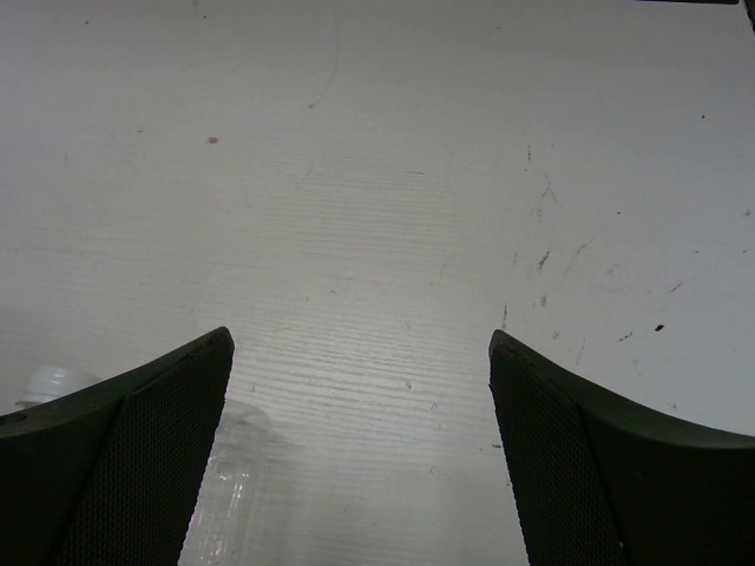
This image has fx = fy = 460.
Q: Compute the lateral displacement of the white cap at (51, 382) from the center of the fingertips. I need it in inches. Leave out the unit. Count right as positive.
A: -6.7
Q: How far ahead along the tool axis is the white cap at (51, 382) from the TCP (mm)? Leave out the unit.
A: 34
